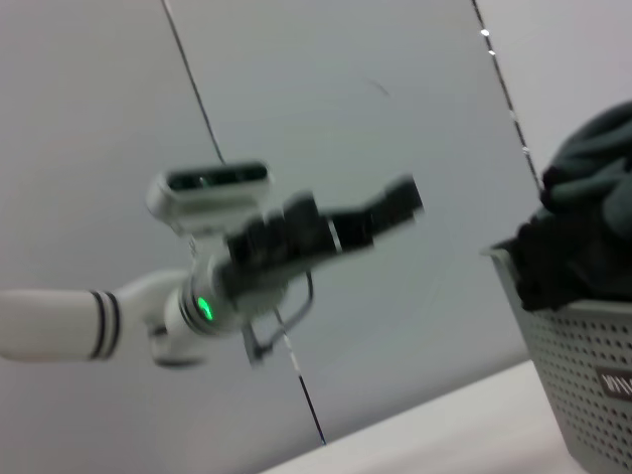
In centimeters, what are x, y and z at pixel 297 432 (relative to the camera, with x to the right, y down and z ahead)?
(-2.3, 24.6, 77.0)

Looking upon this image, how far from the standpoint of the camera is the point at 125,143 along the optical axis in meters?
0.739

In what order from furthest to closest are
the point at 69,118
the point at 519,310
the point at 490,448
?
the point at 69,118, the point at 490,448, the point at 519,310

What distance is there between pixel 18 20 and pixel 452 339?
666 mm

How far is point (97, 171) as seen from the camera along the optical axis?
730mm

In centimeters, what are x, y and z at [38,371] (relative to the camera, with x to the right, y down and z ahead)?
(-31.8, 15.5, 71.0)

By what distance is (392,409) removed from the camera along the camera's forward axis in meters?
0.796

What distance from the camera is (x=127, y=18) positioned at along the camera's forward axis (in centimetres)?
74.9

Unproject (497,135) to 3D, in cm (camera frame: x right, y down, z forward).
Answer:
(25.2, -14.1, 84.6)

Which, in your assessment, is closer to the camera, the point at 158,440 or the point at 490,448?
the point at 490,448

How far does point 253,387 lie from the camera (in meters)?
0.761

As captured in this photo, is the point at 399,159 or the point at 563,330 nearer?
the point at 563,330

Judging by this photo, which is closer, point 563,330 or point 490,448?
point 563,330

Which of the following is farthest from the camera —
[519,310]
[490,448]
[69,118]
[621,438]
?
[69,118]

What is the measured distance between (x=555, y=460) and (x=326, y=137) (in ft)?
1.514

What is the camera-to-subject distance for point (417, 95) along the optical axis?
824mm

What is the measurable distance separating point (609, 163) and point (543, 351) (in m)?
0.152

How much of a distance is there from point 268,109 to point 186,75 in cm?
10.7

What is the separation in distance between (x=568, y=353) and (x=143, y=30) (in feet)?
1.980

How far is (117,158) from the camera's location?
73.6 centimetres

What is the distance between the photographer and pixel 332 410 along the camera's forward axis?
2.560ft

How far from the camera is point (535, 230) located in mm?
439

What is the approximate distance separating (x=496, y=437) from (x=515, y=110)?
46.1cm
